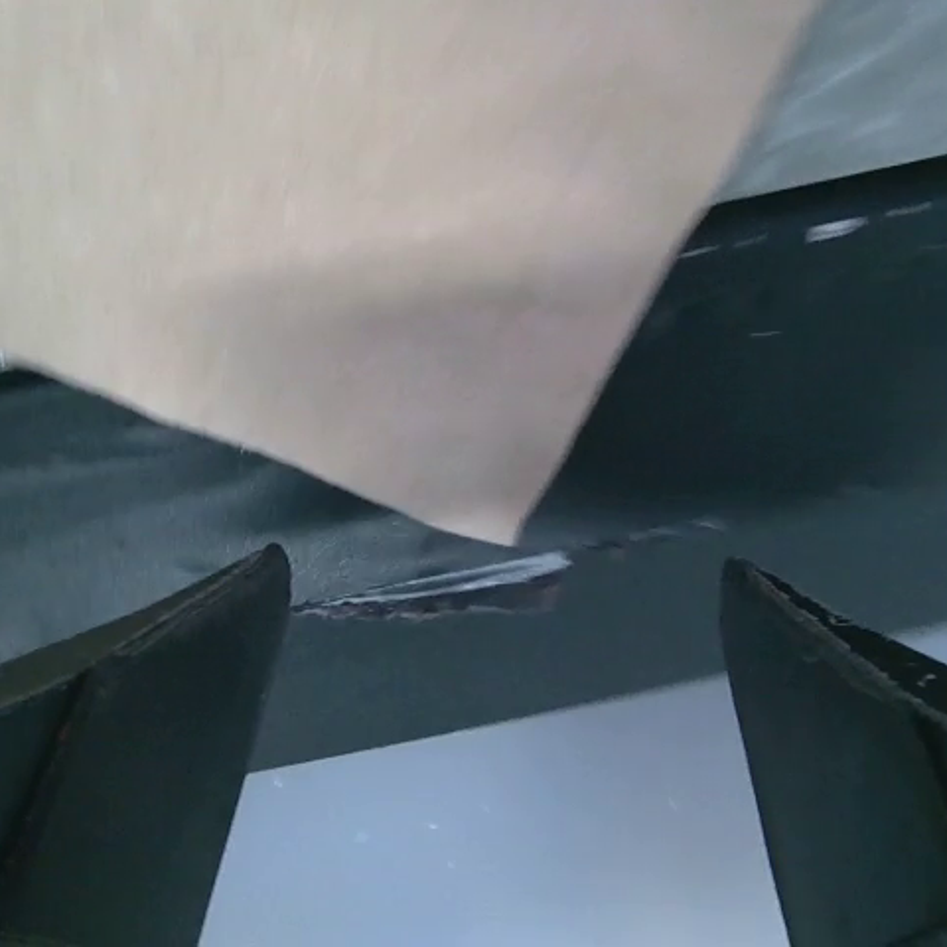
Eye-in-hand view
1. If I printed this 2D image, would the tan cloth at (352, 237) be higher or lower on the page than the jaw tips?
higher
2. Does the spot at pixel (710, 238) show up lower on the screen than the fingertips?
no
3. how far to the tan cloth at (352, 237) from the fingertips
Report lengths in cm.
6.6
